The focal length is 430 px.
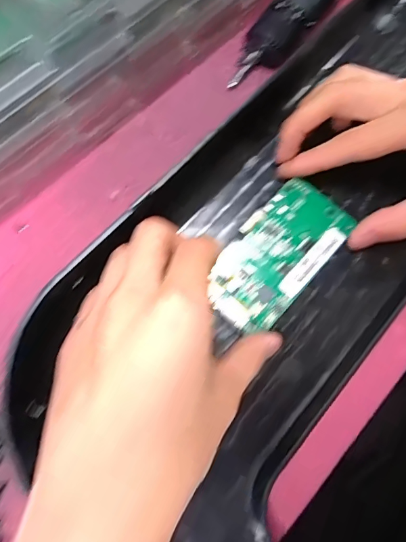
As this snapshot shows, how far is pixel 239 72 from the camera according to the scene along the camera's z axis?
289 mm

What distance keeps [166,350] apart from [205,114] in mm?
175

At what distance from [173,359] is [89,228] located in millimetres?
117

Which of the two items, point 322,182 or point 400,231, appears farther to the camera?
point 322,182

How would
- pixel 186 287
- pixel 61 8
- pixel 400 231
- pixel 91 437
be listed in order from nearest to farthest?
1. pixel 91 437
2. pixel 186 287
3. pixel 61 8
4. pixel 400 231

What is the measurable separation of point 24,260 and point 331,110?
202mm

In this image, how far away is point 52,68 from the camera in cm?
19.8

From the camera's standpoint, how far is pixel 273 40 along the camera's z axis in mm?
278

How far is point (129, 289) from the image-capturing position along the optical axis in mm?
184

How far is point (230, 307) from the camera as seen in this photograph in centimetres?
24.0

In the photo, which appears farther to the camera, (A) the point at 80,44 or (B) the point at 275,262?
(B) the point at 275,262

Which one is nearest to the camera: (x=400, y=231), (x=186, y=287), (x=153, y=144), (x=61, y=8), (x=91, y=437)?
(x=91, y=437)

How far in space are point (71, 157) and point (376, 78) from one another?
0.629 ft

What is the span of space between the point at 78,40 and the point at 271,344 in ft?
0.616

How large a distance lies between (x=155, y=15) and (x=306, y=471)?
0.864 ft

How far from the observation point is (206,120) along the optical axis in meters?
0.281

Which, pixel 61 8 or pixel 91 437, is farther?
pixel 61 8

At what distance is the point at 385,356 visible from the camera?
261 mm

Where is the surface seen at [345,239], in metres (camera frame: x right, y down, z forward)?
(0.083, -0.019, 0.260)

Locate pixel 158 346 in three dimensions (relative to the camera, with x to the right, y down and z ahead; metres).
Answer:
(-0.018, 0.030, 0.174)

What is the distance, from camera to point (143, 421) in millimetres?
163

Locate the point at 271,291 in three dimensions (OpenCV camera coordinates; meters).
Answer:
(0.038, 0.011, 0.249)

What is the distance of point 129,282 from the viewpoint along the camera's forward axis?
187 mm
